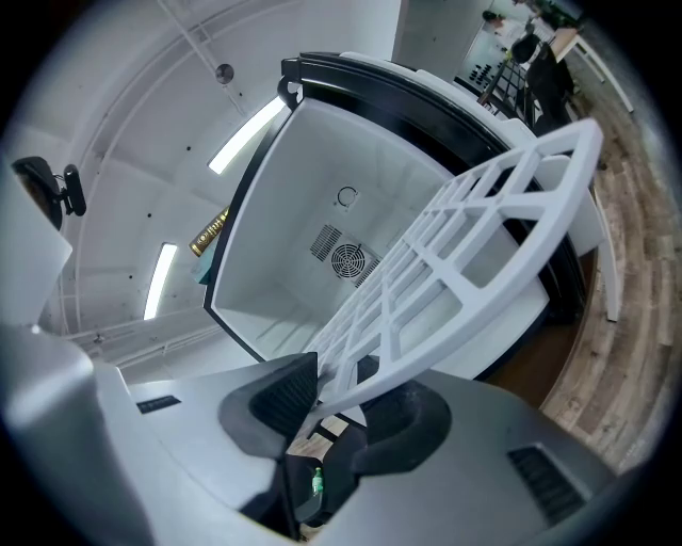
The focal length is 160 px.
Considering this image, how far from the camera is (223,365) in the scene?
2701 millimetres

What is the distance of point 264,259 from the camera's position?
1.025ft

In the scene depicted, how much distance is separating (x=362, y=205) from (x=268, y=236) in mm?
209

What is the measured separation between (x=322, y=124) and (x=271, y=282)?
1.146 ft

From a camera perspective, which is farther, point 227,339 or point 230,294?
point 227,339

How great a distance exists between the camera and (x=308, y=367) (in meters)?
0.089

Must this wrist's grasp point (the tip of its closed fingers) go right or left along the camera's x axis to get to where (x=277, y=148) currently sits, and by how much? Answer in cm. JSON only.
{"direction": "left", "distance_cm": 6.8}

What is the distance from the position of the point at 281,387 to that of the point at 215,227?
11.88 inches

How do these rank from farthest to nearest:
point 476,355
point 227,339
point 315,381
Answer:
point 227,339 → point 476,355 → point 315,381

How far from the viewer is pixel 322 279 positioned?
0.405m

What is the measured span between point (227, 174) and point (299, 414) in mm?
3226

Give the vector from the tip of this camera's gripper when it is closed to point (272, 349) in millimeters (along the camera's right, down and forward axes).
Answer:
(-115, 87, 162)

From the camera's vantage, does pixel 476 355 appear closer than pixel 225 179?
Yes

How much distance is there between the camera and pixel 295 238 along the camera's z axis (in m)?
0.376

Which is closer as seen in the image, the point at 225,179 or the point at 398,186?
the point at 398,186

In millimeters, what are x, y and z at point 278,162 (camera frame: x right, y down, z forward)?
(-78, -145, 180)

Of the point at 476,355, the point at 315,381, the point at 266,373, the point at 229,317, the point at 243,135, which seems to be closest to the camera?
the point at 266,373

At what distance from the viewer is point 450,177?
0.125 metres

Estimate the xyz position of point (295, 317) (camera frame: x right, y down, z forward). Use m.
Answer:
(-0.103, 0.106, 0.371)

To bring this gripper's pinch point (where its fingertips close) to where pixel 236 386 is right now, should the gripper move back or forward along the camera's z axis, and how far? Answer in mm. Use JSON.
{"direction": "back", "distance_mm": 52}

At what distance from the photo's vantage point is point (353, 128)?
14.4 cm

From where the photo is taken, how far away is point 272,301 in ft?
1.192

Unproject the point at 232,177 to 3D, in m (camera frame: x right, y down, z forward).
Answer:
(-1.819, -1.644, 2.245)

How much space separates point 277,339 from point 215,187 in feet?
9.967

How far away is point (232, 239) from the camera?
0.671 feet

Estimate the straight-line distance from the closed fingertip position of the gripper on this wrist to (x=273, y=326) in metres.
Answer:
0.248

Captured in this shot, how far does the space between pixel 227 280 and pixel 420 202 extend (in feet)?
1.120
